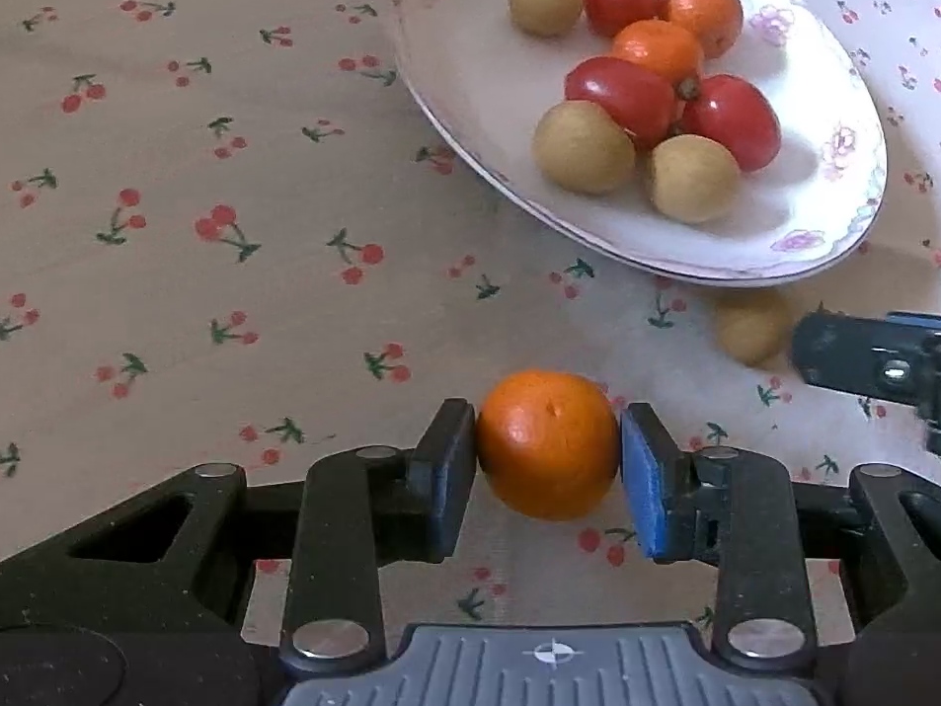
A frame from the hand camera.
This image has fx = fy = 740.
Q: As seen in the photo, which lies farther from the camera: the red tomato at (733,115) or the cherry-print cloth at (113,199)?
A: red tomato
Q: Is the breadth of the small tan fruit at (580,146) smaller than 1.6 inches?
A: Yes
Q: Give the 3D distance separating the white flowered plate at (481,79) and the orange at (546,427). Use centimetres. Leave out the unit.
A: 13.4
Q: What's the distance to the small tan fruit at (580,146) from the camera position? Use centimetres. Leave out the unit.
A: 21.0
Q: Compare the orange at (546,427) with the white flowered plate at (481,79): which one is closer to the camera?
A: orange
